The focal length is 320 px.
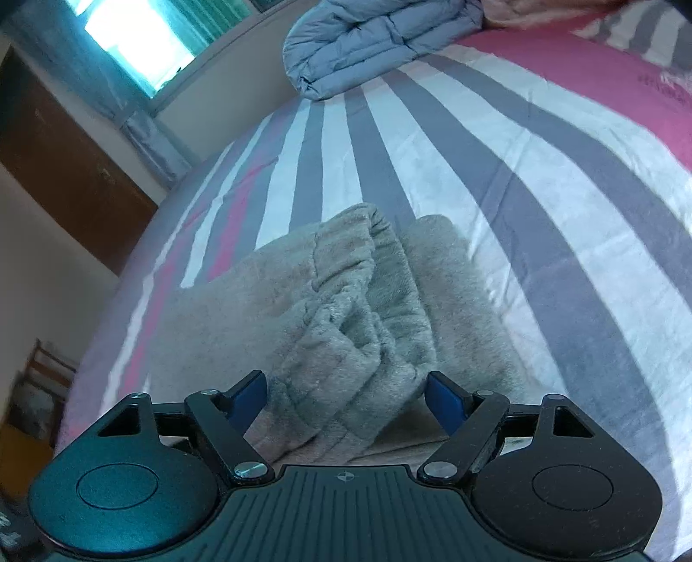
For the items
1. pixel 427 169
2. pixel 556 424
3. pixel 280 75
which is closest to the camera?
pixel 556 424

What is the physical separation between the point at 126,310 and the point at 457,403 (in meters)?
0.811

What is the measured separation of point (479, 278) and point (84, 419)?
757 millimetres

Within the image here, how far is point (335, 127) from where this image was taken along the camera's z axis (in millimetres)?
547

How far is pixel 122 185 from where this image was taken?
1653 mm

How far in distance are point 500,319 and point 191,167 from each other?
185.3 centimetres

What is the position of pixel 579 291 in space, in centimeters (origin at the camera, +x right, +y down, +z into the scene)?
(14.4, -0.7, 16.5)

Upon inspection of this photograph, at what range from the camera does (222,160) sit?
1040 mm

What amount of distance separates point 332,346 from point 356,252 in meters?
0.064

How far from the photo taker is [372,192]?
0.344 metres

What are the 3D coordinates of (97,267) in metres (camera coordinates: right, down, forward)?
(-2.027, -0.293, 2.038)

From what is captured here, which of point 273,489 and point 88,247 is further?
point 88,247

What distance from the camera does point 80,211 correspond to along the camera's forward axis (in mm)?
1700

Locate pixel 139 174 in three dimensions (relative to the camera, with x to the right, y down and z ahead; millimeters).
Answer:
(-1333, -827, 1634)

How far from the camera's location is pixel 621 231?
0.535ft

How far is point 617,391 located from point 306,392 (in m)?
0.160

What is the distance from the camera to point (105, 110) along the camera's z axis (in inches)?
46.28

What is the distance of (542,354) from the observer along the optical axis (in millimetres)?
161

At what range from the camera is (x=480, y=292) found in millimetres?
195

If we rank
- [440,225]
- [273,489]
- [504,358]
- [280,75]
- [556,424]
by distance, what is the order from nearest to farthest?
[273,489] < [556,424] < [504,358] < [440,225] < [280,75]

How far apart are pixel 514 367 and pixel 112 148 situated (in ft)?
7.461
